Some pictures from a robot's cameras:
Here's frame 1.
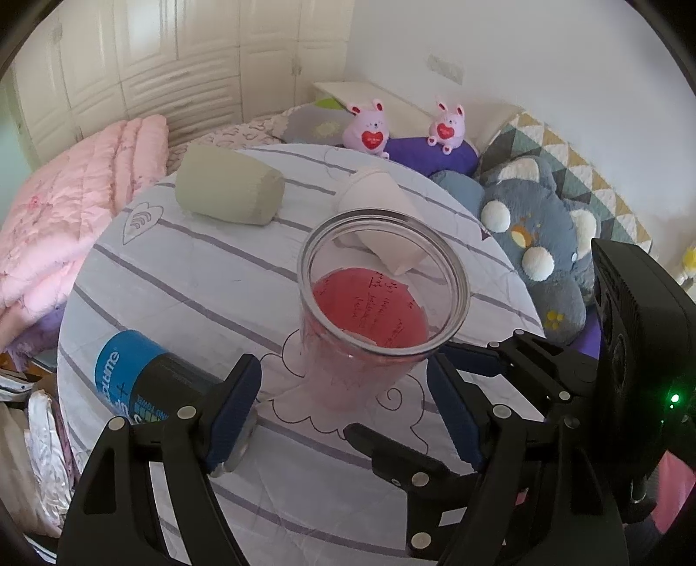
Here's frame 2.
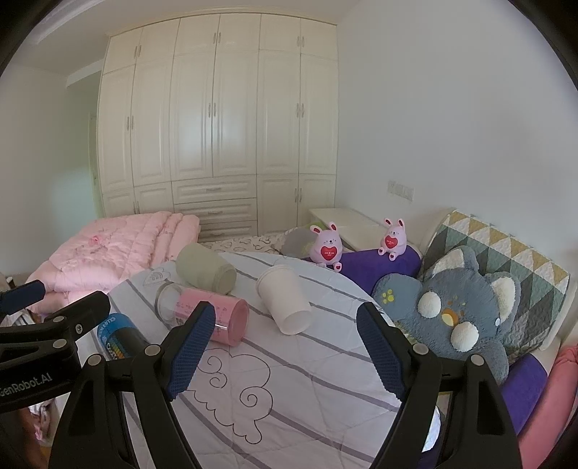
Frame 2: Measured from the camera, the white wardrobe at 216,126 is 66.9 inches away.
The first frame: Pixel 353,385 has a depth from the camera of 4.7 inches.
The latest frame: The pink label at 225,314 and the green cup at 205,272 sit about 5.1 inches from each other.
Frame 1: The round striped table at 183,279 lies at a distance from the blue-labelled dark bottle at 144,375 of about 4.9 inches.
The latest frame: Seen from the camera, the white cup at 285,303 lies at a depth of 11.9 inches.
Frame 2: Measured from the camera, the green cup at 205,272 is 14.6 inches away.
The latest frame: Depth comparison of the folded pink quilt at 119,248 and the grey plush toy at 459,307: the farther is the folded pink quilt.
